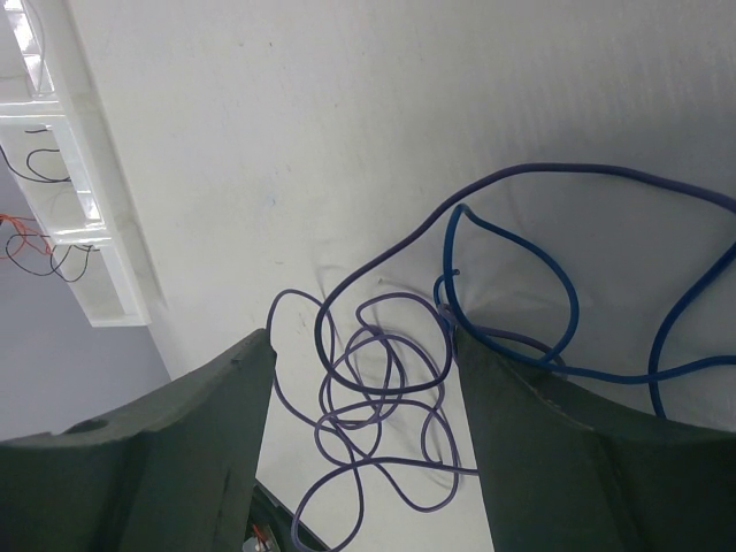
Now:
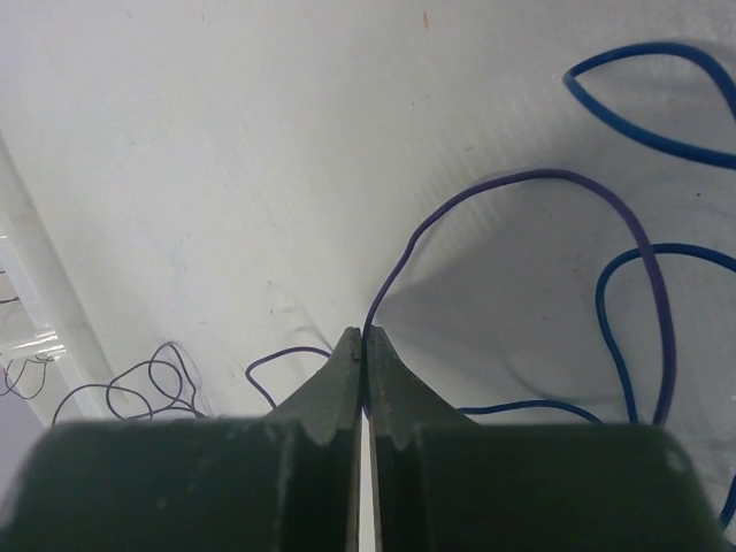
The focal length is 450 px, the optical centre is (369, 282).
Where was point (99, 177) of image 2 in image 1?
[184, 73]
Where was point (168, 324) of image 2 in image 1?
[234, 251]
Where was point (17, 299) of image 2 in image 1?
[68, 180]
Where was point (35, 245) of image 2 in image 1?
[93, 129]
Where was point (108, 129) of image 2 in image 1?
[209, 18]
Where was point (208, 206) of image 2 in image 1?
[328, 143]
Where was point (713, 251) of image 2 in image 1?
out of view
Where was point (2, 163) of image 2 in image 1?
[67, 30]
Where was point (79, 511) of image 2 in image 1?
on the gripper
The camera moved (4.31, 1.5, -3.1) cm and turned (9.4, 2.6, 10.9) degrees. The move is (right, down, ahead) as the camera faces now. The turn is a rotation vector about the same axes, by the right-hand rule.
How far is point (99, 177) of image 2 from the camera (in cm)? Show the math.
Same point in image 1: (184, 73)
Lens distortion: small
Without the rotation = (184, 73) rotated by (-9.4, -2.6, -10.9) degrees = (142, 192)
Shift in x = 142 - 99 = 43 px
Pixels from centre = 142 - 369 = -227 px
Depth = (focal length × move right - pixels from centre × move ahead) / shift = (450 × 4.31 - (-227) × (-3.1)) / 43 = (1939.5 - 703.7) / 43 = 1235.8 / 43 = 28.7 cm
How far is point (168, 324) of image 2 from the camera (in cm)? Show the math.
Same point in image 1: (234, 251)
Lens distortion: small
Without the rotation = (234, 251) rotated by (-9.4, -2.6, -10.9) degrees = (214, 353)
Shift in x = 214 - 168 = 46 px
Pixels from centre = 214 - 369 = -155 px
Depth = (focal length × move right - pixels from centre × move ahead) / shift = (450 × 4.31 - (-155) × (-3.1)) / 46 = (1939.5 - 480.5) / 46 = 1459 / 46 = 31.7 cm
